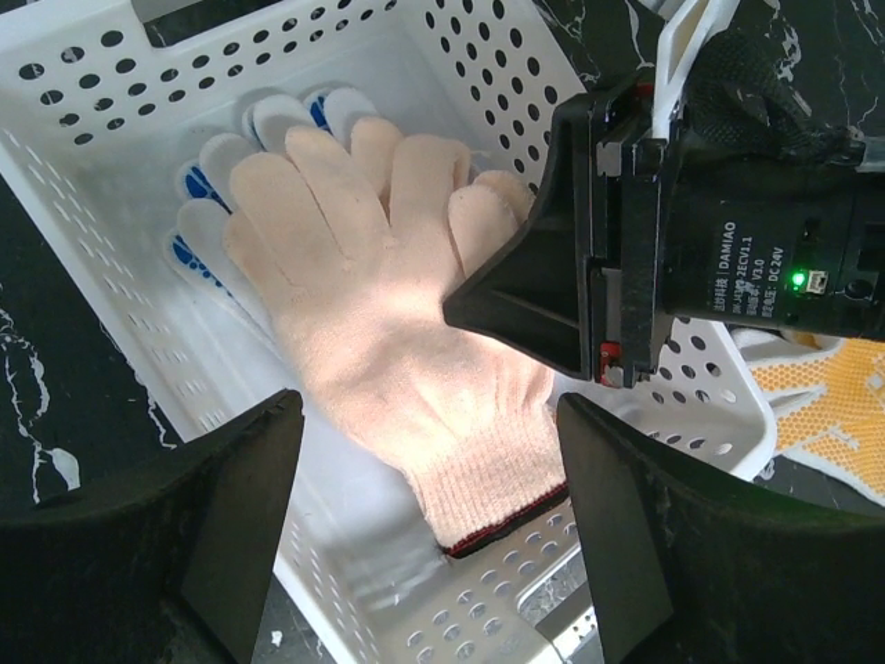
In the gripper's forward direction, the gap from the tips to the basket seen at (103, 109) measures 13.4cm.
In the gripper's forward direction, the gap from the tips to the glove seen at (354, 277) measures 9.6cm.
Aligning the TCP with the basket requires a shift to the left.
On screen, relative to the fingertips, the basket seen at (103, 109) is higher.
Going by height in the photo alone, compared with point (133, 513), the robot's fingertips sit higher.
